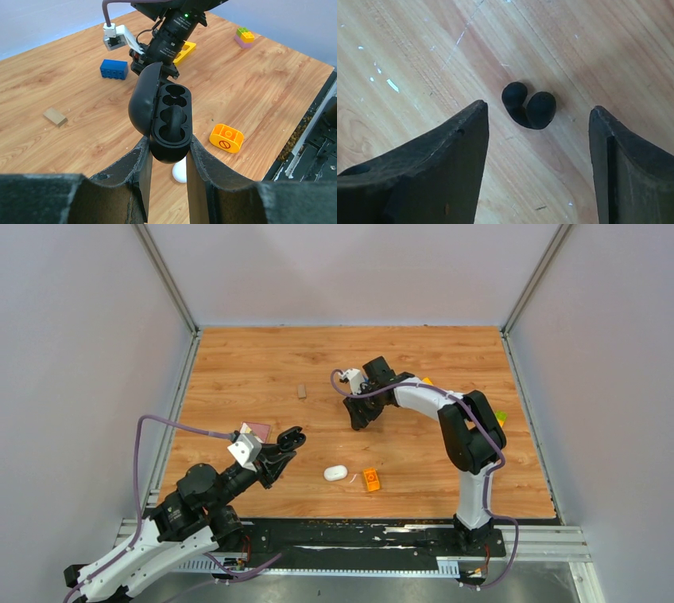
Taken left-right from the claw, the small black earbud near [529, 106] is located 0.004 metres to the left.
